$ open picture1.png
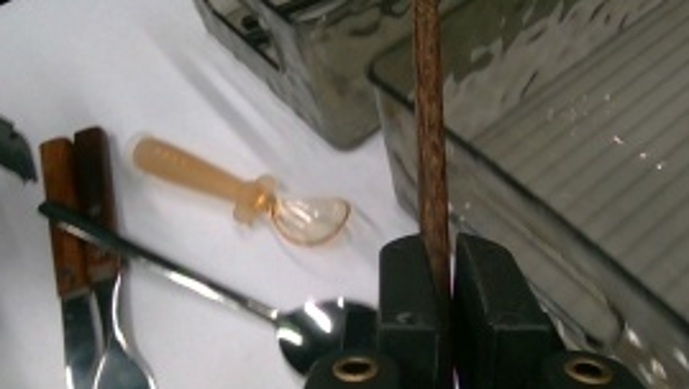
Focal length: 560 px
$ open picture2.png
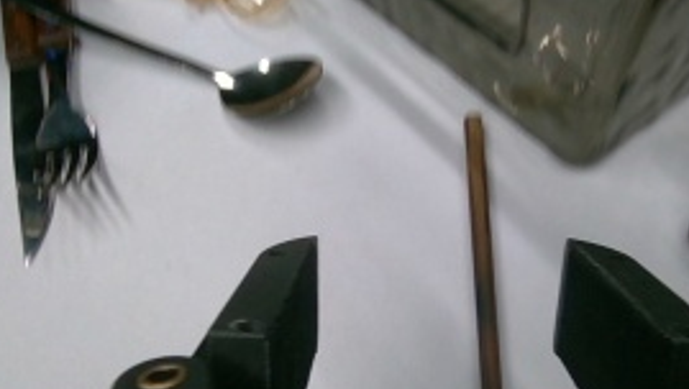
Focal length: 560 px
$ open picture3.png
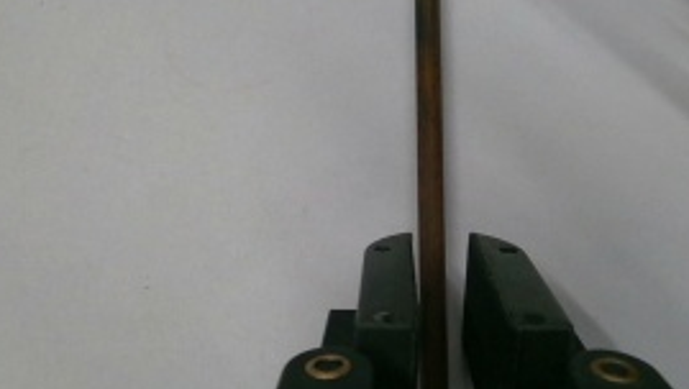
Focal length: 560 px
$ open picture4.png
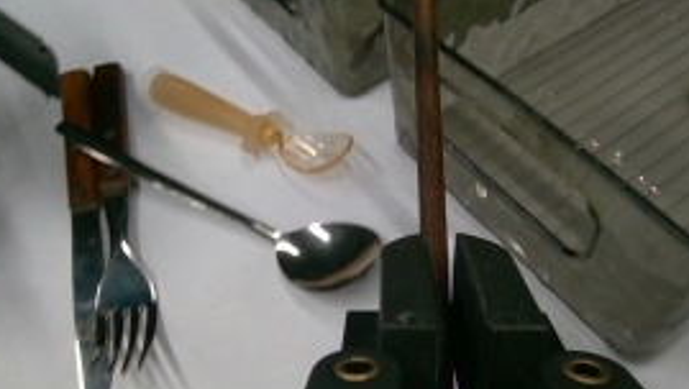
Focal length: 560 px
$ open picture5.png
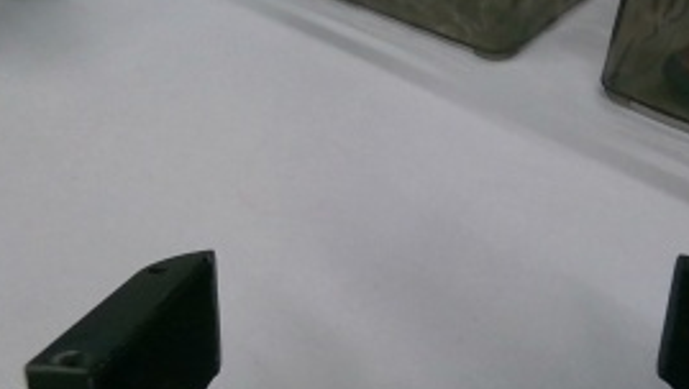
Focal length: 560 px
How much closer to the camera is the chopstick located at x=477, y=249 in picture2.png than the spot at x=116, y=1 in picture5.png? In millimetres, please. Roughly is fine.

132

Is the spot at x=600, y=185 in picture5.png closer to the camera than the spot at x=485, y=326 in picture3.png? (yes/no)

no

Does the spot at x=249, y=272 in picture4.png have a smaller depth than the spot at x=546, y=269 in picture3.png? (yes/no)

no

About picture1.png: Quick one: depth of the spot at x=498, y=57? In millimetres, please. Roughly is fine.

242

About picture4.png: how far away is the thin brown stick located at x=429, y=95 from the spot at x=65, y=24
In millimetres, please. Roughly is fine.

346

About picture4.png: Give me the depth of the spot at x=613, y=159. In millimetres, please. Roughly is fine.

245

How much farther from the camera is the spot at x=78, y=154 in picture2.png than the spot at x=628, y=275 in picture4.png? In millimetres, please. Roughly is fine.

71

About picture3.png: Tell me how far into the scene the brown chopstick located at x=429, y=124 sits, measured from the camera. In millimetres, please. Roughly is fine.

130

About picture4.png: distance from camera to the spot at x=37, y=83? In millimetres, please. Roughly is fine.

268

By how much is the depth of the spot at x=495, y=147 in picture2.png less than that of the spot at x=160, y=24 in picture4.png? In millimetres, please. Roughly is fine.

164

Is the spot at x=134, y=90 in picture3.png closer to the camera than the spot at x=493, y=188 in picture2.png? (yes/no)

yes

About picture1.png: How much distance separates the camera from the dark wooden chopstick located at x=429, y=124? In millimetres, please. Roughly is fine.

108

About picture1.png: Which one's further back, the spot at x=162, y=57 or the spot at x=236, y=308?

spot at x=162, y=57

